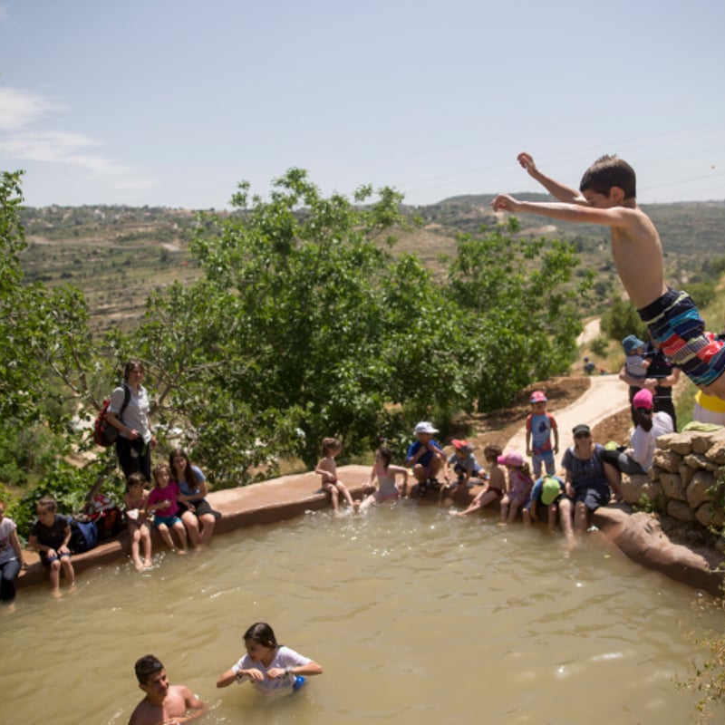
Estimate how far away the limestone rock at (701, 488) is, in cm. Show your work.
Endpoints: (699, 471), (699, 507)
Physical size ≈ 32.5 cm
Size in the image = 507 - 471 = 36 px
Focal length ≈ 720 px
Depth = focal length · physical size / size in the image = 720 · 32.5 / 36 = 650.0 cm
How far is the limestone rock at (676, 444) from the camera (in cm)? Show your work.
Endpoints: (656, 445), (691, 444)
Physical size ≈ 33.1 cm
Size in the image = √((691 - 656)² + (445 - 444)²) = 35 px
Depth = focal length · physical size / size in the image = 720 · 33.1 / 35 = 680.9 cm
